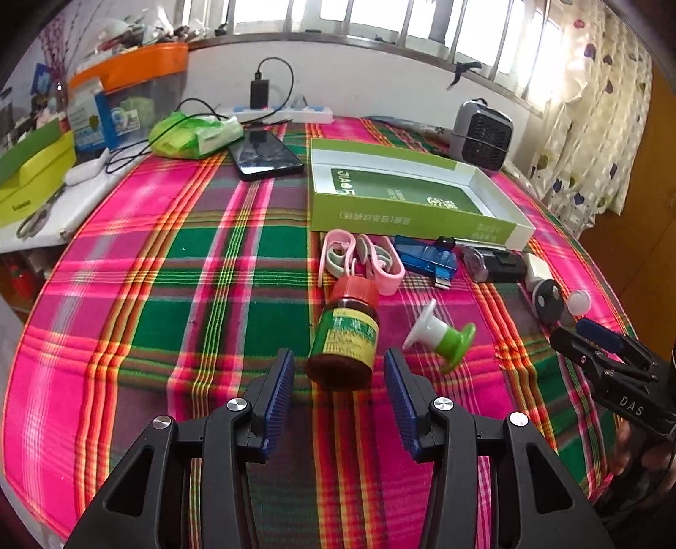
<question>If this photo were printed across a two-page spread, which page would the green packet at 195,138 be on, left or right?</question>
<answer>left</answer>
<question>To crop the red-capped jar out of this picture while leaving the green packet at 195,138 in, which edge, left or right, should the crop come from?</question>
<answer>right</answer>
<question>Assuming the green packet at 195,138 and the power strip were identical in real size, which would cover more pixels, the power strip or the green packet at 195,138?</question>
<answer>the green packet</answer>
